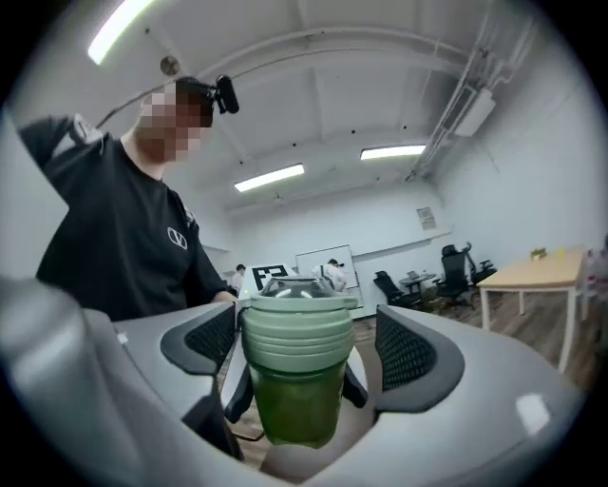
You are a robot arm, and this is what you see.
Input: How far does pixel (275, 223) lie from the point of view of this shot?
Output: 12.1 ft
Input: Along the viewing direction, how far away is pixel (388, 169)?
Output: 10.2 ft
Input: What's the z-distance of pixel (422, 162) from the camera?
Output: 8.2 ft
Input: Farther one, pixel (253, 248) or pixel (175, 183)?
Output: pixel (253, 248)
Input: Distance, pixel (288, 194) to pixel (253, 248)?
Output: 5.5 ft
Input: What's the camera depth reading for pixel (288, 194)?
Output: 11.5 ft
Input: How far off is pixel (283, 180) from whoever took this picture?
Output: 10.6 ft
Input: What's the length of the vector from pixel (275, 223) to pixel (175, 183)?
Output: 8.1 ft
